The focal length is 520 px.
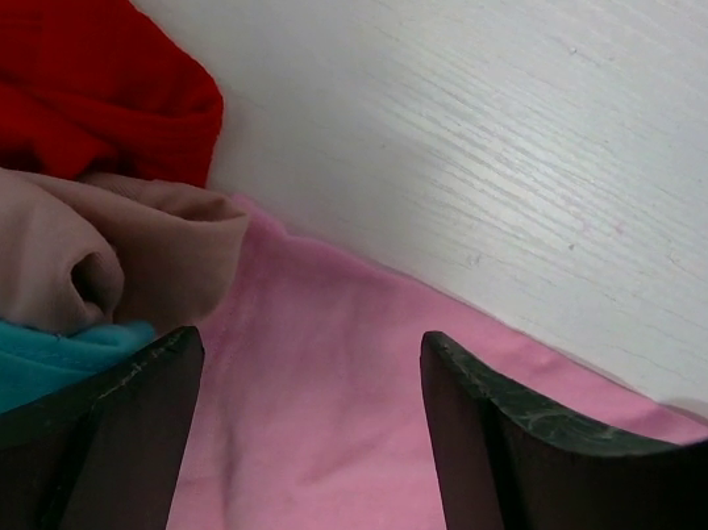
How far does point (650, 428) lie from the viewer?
194mm

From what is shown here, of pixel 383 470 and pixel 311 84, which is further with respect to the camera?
pixel 383 470

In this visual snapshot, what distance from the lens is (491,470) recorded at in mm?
85

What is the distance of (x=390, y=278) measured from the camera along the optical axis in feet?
0.575

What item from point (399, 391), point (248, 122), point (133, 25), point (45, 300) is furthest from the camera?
point (399, 391)

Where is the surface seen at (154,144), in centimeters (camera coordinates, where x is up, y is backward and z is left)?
(3.4, -14.4, 5.6)

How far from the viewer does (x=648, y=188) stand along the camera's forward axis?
0.168 m

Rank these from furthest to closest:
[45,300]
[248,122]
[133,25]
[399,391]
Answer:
[399,391]
[248,122]
[133,25]
[45,300]

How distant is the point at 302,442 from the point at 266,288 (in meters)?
0.064

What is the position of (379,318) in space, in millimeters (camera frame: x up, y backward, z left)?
(-19, -180, -9)

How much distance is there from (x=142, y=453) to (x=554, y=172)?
0.462 ft

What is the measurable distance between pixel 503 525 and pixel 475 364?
3.9cm

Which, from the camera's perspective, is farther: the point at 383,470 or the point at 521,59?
the point at 383,470

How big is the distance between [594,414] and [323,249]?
11.8 centimetres

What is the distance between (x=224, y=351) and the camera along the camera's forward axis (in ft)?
0.597

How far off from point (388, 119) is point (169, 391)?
101 mm

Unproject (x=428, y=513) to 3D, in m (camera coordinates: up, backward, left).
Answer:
(-0.100, -0.205, -0.030)

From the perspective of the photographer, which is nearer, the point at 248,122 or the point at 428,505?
the point at 248,122

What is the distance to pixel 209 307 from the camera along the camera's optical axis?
0.493 feet

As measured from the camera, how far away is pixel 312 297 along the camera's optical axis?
0.177m

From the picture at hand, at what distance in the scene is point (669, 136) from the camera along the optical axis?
0.534 feet

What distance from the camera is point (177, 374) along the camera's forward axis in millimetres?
127

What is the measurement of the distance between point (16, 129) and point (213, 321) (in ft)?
0.271
